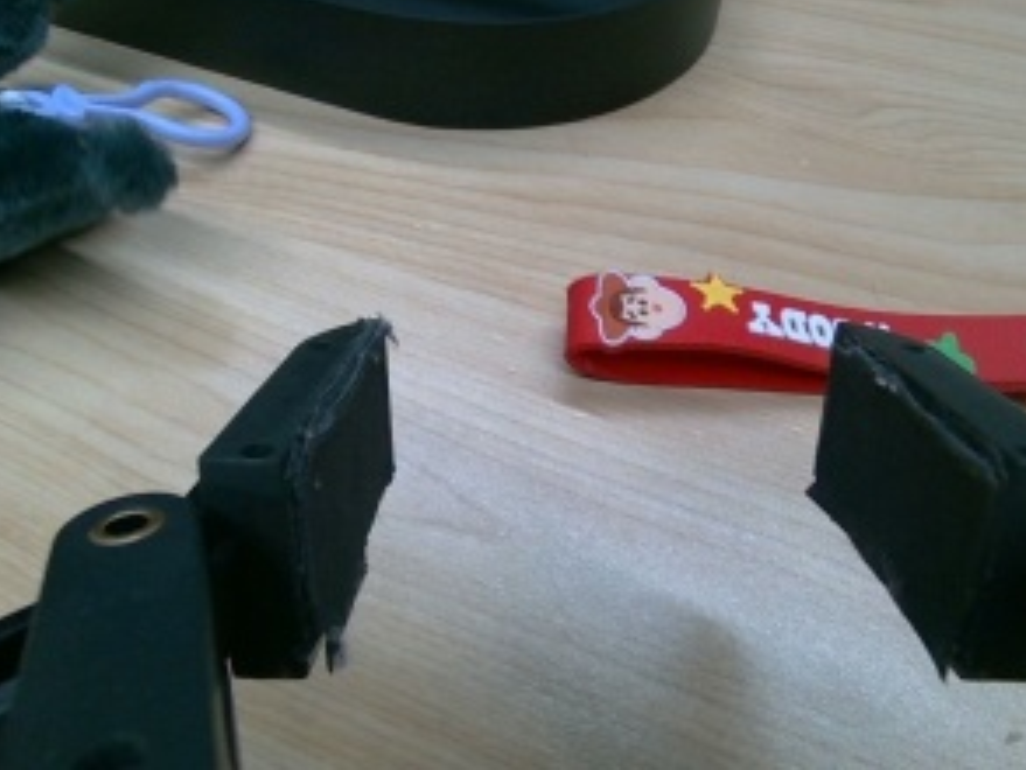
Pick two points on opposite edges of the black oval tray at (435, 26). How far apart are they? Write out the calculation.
Physical span ≈ 18.0 cm
Opposite edges: (78, 29), (712, 29)
Span in the image = 712 - 78 = 634 px
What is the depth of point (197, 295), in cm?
16.0
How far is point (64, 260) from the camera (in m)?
0.16
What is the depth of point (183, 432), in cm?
13.9
